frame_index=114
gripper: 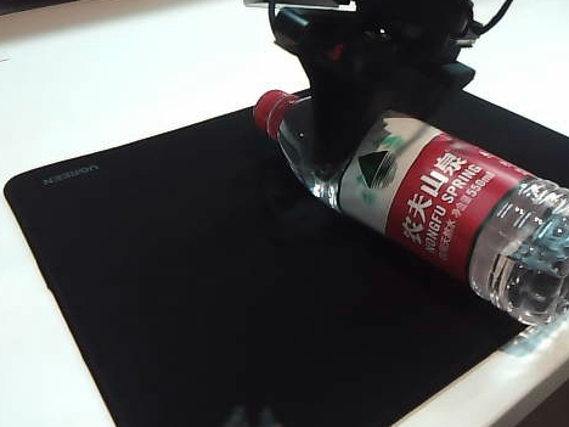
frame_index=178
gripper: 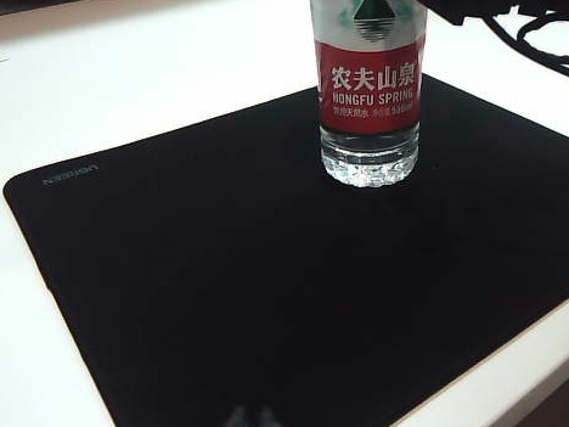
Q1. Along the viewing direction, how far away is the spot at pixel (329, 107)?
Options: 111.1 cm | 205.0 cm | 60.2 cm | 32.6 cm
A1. 32.6 cm

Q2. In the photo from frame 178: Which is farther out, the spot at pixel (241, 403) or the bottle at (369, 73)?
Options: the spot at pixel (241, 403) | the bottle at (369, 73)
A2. the bottle at (369, 73)

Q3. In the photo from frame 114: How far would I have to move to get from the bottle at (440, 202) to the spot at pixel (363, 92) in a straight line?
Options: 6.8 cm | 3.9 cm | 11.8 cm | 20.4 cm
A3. 6.8 cm

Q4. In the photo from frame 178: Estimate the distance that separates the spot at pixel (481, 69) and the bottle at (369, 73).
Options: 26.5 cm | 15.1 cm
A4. 26.5 cm

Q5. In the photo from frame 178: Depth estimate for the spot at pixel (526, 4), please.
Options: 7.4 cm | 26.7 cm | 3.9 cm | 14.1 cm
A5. 26.7 cm

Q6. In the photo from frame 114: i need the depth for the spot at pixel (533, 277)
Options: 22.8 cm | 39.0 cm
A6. 22.8 cm

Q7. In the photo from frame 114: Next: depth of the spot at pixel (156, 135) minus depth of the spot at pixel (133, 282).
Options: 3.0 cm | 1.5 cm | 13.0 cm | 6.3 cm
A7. 13.0 cm

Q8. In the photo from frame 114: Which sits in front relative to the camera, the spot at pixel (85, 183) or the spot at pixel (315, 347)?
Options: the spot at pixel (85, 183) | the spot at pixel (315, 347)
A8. the spot at pixel (315, 347)

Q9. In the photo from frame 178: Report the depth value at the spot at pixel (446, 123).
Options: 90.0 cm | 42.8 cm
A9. 42.8 cm

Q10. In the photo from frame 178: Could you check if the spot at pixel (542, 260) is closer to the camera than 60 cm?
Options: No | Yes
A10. Yes

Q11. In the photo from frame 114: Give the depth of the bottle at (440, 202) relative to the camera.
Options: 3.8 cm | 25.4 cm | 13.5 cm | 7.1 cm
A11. 25.4 cm

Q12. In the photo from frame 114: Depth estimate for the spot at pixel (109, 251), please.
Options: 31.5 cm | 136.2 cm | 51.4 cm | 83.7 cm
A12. 31.5 cm

